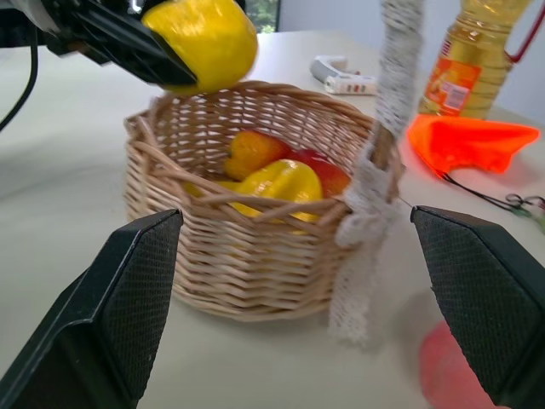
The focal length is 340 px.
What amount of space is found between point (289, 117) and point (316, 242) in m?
0.172

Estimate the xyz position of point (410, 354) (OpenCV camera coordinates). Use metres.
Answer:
(0.093, 0.099, 0.218)

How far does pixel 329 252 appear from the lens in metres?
0.180

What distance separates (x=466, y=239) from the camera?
0.247 feet

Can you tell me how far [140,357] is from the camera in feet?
0.224

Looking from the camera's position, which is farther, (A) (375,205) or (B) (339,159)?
(B) (339,159)

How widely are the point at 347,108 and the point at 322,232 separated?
147 mm

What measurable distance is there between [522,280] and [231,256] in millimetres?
135

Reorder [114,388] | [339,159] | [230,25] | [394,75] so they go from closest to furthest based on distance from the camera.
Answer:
1. [114,388]
2. [394,75]
3. [230,25]
4. [339,159]

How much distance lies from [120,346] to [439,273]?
77 mm

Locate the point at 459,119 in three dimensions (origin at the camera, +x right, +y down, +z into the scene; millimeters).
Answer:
(229, -101, 398)

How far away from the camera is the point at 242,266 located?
180 mm

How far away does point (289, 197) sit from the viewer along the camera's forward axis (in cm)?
21.1

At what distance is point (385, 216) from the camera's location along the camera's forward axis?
167 mm

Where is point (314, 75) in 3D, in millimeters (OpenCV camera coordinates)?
(87, -241, 627)

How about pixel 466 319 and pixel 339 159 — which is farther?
pixel 339 159

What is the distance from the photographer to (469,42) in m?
0.447

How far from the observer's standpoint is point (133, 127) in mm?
198

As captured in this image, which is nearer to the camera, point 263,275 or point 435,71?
point 263,275

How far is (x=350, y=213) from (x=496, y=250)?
0.336 feet

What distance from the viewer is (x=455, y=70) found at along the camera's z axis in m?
0.464

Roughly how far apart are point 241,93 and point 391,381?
24.7 centimetres

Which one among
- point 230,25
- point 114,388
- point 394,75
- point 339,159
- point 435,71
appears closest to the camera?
point 114,388
